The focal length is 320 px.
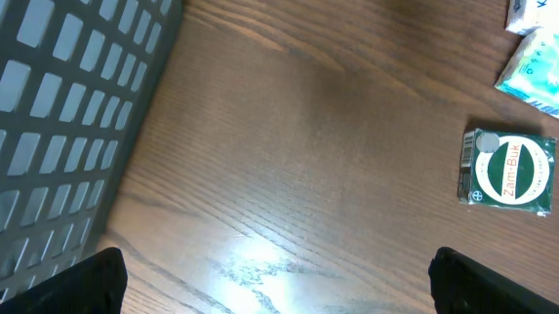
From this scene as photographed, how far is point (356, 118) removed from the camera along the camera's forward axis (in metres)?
0.30

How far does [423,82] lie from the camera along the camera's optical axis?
0.29 metres

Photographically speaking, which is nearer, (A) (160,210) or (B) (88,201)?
(B) (88,201)

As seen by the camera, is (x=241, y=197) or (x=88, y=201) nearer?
(x=88, y=201)

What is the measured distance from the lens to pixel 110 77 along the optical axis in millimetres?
229

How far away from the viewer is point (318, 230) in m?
0.30

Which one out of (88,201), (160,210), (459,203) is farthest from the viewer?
(160,210)

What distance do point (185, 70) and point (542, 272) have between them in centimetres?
37.6

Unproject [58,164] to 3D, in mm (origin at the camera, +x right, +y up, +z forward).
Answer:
(-147, -5, 206)

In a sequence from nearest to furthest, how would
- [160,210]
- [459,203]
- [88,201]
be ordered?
[88,201] → [459,203] → [160,210]

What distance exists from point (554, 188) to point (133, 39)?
14.73 inches

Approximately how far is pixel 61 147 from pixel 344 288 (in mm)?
256

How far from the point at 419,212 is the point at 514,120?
0.386 feet

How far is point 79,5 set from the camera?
17.6 centimetres

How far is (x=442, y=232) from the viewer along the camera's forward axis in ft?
0.94

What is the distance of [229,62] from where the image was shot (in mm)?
315

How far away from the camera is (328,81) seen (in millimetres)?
303

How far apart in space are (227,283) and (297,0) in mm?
284

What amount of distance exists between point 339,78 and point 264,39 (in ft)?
0.27

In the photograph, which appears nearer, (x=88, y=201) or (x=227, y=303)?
(x=88, y=201)

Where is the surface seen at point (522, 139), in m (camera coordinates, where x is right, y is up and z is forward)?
(0.198, 0.014, 0.258)

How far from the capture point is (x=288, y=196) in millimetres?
302

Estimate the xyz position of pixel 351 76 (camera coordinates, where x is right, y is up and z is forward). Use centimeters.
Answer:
(6.8, 7.6, 30.1)
